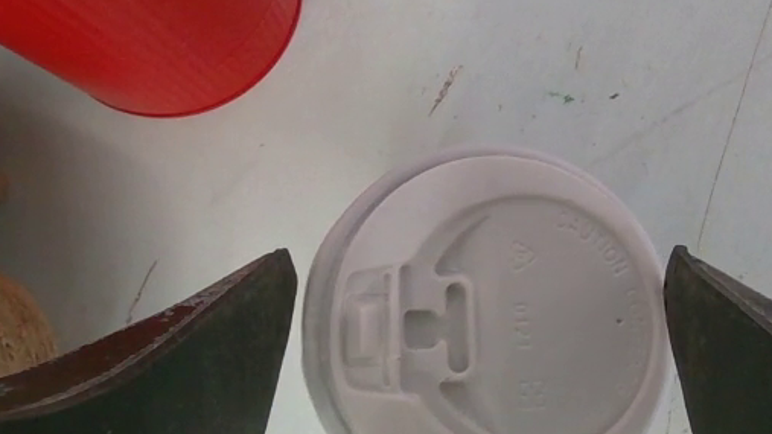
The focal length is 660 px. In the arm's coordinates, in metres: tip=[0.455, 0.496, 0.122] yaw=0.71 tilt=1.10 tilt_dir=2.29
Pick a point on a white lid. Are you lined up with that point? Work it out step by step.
White lid: at (484, 328)
Where the gripper would land if it went straight down: (476, 269)
Offset right in the image ≈ 0.002 m
Offset up in the image ≈ -0.013 m
Image right, in the arm's axes = (cos(yaw), sin(yaw)) = (cos(0.71), sin(0.71)) = (0.758, 0.652)
Image up, in the arm's axes = (-sin(yaw), cos(yaw)) = (-0.652, 0.758)
Move = offset right * image right + offset up * image up = 0.002 * (0.758, 0.652) + (-0.013) * (-0.652, 0.758) = (0.010, -0.009) m
Goal = tip + move = (0.455, 0.496) + (0.010, -0.009) = (0.465, 0.487) m
Length of the move = sqrt(0.010^2 + (-0.009)^2) = 0.013 m
Lined up (within 0.02 m)? 0.013 < 0.02, so yes
